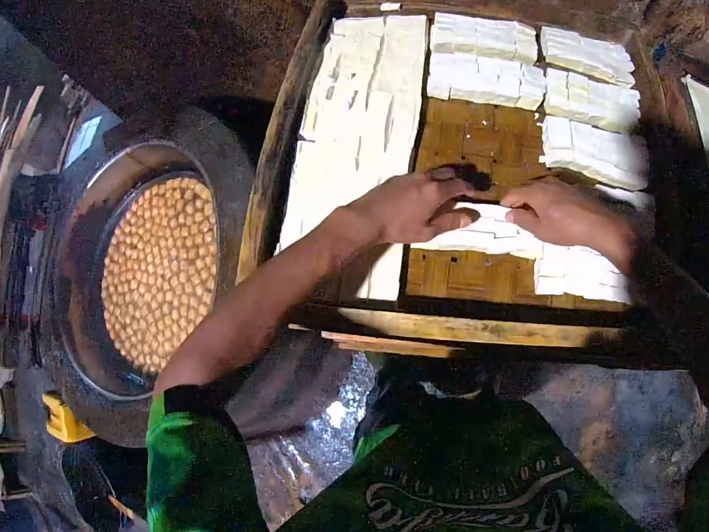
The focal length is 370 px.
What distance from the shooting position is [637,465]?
43.73 inches

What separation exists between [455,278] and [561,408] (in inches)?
46.37

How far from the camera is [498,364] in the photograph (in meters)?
1.25

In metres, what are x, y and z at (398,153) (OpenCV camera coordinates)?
(0.055, -0.153, 0.478)

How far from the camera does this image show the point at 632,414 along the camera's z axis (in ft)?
3.84

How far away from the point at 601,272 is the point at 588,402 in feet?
3.92

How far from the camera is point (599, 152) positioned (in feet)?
1.37

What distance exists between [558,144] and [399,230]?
0.904ft

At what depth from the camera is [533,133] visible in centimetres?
46.8

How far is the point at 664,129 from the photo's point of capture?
40.6cm

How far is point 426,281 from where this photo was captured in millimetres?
454

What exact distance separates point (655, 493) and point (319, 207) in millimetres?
1972

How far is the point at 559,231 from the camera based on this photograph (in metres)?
0.33

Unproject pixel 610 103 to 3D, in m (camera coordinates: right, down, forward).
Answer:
(0.383, -0.270, 0.429)

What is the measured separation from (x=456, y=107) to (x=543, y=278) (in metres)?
0.28

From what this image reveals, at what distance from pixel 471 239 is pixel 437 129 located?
0.18m

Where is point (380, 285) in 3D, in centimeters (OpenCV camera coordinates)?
(3.2, 2.4, 44.8)

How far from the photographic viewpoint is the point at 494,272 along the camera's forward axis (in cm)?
44.1
